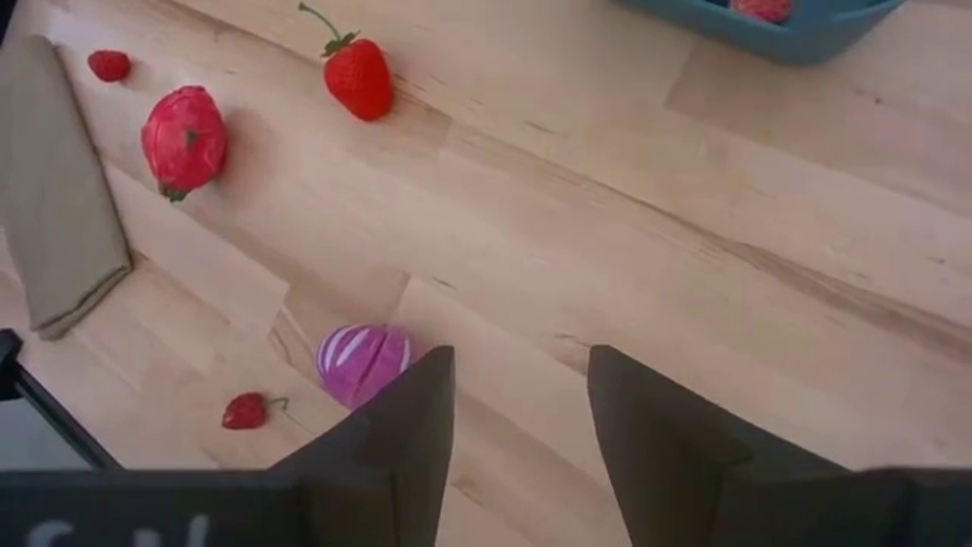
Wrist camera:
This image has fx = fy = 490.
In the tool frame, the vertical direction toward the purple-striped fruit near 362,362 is down.
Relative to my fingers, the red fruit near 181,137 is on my left.
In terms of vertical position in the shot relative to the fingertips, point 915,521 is further down.
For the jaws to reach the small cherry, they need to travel 0.160 m left, 0.133 m down and 0.167 m forward.
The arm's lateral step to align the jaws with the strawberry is 0.080 m left.
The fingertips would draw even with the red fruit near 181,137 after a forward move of 0.225 m.
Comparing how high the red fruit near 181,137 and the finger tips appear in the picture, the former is higher.
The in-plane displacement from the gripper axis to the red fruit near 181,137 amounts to 0.202 m left and 0.030 m up.
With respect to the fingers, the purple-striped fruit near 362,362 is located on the left.
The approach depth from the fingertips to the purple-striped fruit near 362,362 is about 0.123 m.
